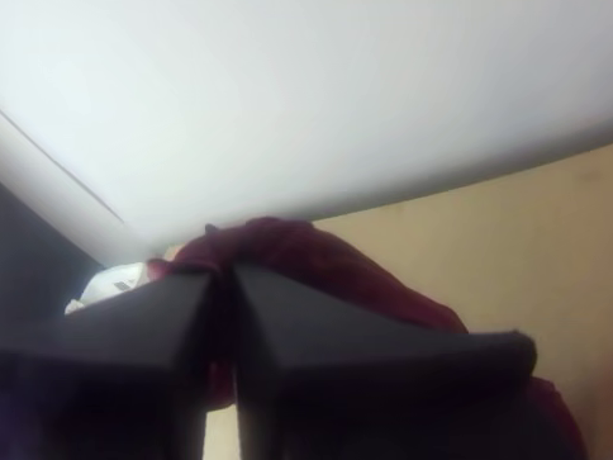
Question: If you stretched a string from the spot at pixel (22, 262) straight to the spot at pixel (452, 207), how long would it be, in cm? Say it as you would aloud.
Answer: One hundred sixty-seven centimetres.

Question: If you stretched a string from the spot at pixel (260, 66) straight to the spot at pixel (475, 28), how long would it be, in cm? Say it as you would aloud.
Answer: Thirty-five centimetres.

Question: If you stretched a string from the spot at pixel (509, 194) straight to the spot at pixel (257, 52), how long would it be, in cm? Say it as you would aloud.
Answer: Forty-four centimetres.

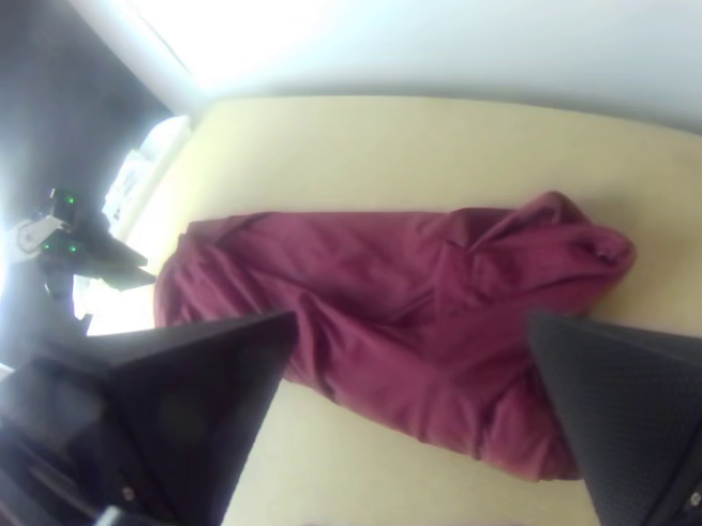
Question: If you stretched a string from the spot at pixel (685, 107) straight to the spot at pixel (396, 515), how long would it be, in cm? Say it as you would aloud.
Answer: Fifty-eight centimetres.

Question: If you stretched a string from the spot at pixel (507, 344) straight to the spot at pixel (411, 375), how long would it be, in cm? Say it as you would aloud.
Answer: Eight centimetres.

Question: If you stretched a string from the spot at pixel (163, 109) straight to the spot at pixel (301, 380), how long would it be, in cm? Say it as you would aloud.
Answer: One hundred sixty-six centimetres.

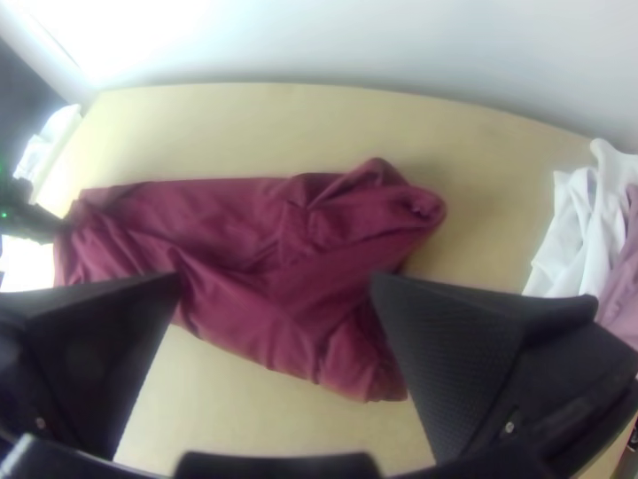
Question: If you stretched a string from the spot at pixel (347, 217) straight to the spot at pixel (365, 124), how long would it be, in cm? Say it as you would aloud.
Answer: Fifteen centimetres.

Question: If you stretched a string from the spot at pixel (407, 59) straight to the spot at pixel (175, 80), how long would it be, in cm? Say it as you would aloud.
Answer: Sixty-one centimetres.

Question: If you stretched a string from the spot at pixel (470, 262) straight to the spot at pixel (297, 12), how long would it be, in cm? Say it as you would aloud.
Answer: Forty-five centimetres.

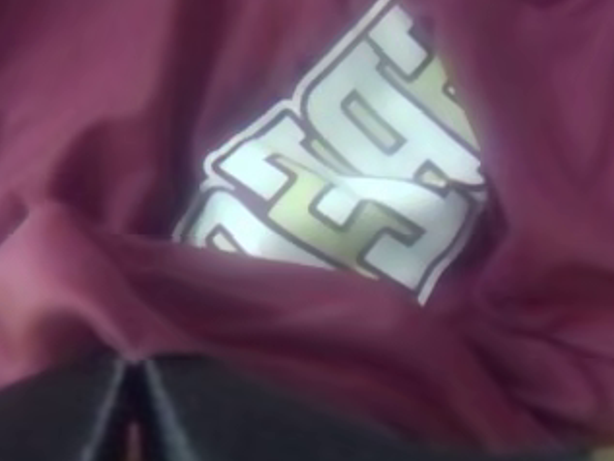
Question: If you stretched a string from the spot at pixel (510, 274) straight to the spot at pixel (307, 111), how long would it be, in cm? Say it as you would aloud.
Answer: Nine centimetres.

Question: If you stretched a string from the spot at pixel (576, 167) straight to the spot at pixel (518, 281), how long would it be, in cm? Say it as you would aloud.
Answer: Four centimetres.

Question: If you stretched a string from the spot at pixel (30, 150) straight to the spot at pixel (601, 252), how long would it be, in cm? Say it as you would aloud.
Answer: Twenty centimetres.

